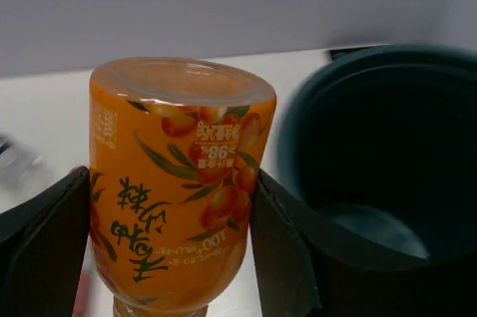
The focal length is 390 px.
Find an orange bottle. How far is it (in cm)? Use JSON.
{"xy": [180, 126], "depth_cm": 10.5}
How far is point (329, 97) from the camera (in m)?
0.336
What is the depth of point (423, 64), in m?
0.331
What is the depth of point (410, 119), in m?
0.373
